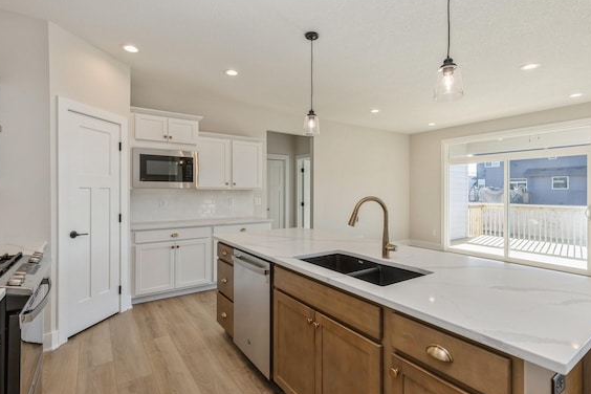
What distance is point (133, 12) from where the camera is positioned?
2.25m

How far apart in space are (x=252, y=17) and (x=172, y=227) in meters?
2.38

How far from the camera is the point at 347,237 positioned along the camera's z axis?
2.51 m

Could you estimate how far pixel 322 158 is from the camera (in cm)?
555

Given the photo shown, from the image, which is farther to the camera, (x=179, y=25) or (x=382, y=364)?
(x=179, y=25)

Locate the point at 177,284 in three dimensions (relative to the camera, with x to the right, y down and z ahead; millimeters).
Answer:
(-1375, 1022, 3581)

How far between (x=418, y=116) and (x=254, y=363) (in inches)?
188

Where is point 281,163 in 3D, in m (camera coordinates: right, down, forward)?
(-0.29, -0.71, 6.43)

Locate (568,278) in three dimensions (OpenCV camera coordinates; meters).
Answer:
(1.26, 0.37, 1.37)

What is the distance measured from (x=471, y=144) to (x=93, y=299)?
6430 mm

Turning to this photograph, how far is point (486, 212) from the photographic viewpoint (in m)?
5.68

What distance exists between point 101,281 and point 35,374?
1.46 meters

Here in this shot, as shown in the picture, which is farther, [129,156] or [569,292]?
[129,156]

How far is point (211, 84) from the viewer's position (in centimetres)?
374

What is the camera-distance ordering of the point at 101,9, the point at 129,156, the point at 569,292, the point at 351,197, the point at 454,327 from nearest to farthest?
the point at 454,327 → the point at 569,292 → the point at 101,9 → the point at 129,156 → the point at 351,197

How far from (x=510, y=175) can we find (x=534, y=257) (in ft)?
4.72

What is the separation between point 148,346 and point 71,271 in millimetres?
919

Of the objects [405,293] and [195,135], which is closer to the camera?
[405,293]

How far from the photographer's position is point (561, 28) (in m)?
2.35

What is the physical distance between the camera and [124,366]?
88.1 inches

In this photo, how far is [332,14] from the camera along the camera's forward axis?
222 cm

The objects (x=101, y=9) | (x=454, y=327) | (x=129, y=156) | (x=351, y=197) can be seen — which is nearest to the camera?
(x=454, y=327)

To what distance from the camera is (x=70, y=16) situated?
233 cm
